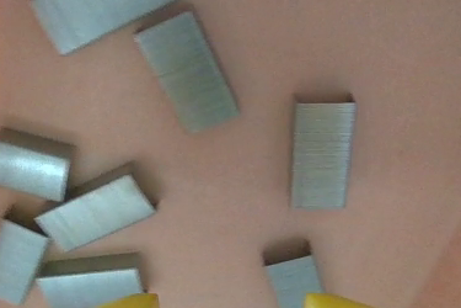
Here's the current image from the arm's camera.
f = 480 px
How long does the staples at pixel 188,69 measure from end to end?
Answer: 2.4 centimeters.
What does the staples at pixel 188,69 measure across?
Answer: 1.2 centimeters.
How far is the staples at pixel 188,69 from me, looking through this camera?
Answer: 9.7 centimeters.
